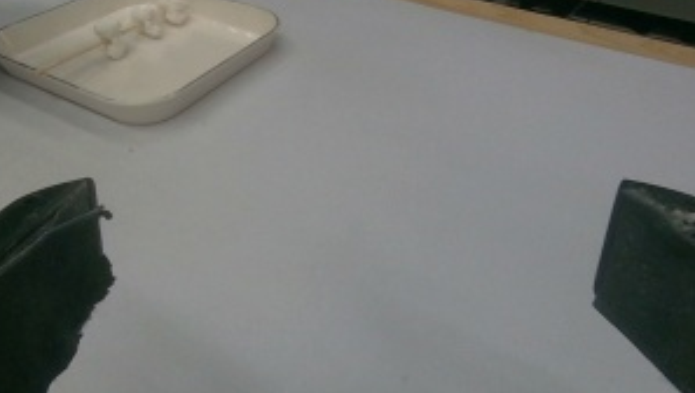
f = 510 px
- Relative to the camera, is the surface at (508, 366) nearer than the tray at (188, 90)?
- Yes.
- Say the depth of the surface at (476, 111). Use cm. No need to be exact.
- 31 cm.
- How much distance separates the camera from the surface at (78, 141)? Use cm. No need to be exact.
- 26 cm.
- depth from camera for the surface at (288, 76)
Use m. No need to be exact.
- 0.32 m.
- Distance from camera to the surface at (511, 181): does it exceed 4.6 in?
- Yes.
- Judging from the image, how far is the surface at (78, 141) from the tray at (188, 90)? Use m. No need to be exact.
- 0.06 m.
